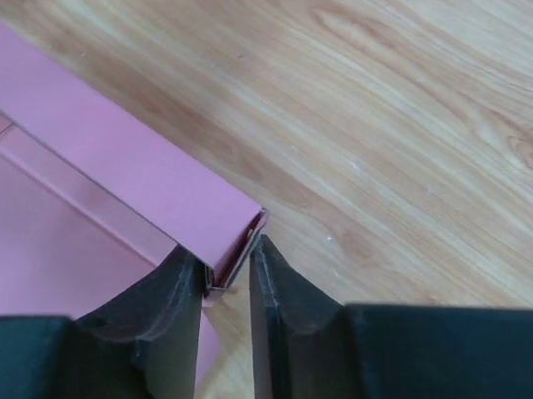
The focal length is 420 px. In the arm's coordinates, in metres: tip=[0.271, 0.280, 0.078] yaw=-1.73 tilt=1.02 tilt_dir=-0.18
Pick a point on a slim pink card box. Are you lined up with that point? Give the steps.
Slim pink card box: pixel (20, 223)
Spot straight below the gripper: (207, 247)
Offset right in the image ≈ -0.091 m
Offset up in the image ≈ 0.012 m
Image right, in the arm's axes = (cos(yaw), sin(yaw)) = (cos(-1.73), sin(-1.73)) = (-0.159, -0.987)
Image up, in the arm's axes = (-sin(yaw), cos(yaw)) = (0.987, -0.159)
Move = offset right · image right + offset up · image up = -0.091 · (-0.159, -0.987) + 0.012 · (0.987, -0.159) = (0.026, 0.088) m
Goal = tip + move = (0.271, 0.280) + (0.026, 0.088) = (0.297, 0.368) m
Length of the move = √(0.026² + 0.088²) = 0.092 m
Lined up (within 0.02 m)? 0.092 ≥ 0.02, so no
